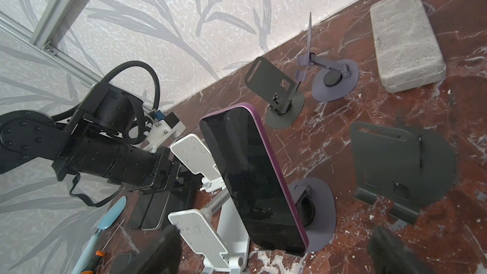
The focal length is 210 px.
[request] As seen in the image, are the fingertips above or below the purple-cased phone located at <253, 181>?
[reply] The fingertips appear below the purple-cased phone located at <253, 181> in the image.
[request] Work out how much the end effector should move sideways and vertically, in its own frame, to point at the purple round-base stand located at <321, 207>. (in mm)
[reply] The gripper should go 57 mm to the right and 123 mm down.
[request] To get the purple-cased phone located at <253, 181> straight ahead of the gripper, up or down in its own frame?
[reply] In the end effector's frame, pointing straight at the purple-cased phone located at <253, 181> requires the gripper to move down.
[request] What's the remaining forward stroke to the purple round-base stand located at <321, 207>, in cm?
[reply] Still 12.2 cm.
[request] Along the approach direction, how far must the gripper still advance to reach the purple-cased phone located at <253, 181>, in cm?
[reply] It's 8.9 cm.
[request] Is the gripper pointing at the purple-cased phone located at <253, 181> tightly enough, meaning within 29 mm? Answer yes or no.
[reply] No
